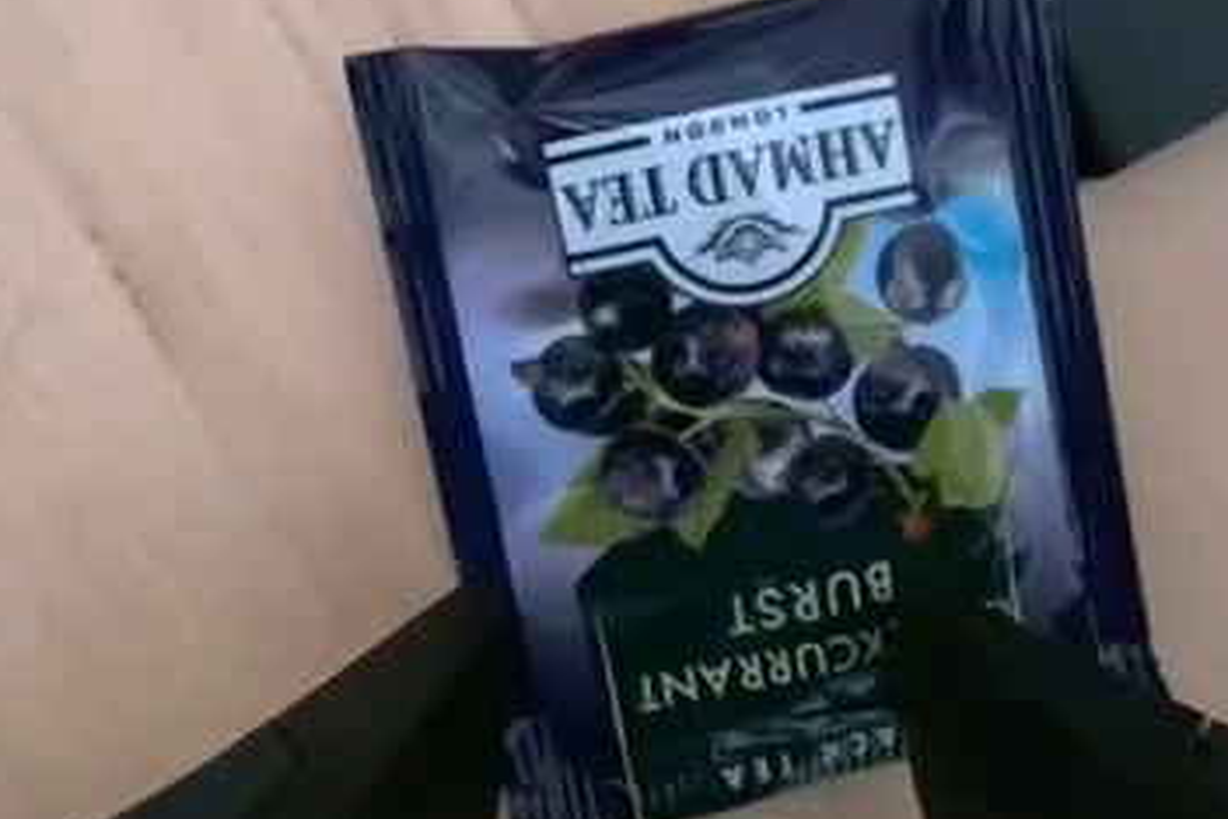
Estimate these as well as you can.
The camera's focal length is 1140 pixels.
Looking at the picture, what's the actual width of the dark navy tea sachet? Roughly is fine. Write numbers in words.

Six centimetres.

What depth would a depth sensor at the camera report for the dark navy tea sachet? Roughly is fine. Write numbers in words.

Ten centimetres.

